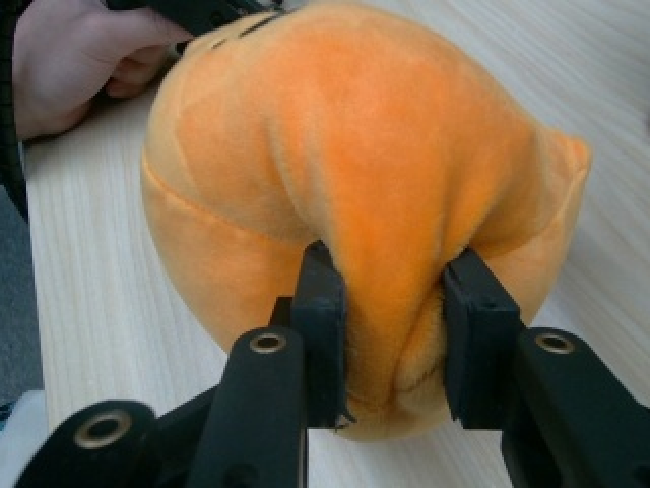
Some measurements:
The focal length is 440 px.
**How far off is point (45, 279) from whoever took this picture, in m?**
0.226 metres.

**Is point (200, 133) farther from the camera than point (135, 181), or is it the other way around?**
Point (135, 181).

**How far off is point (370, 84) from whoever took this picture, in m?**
0.081 metres.

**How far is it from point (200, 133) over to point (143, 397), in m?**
0.136 metres.

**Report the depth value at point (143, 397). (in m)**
0.185 metres.

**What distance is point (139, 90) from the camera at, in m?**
0.287 metres.

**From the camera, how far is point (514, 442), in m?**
0.072 metres.

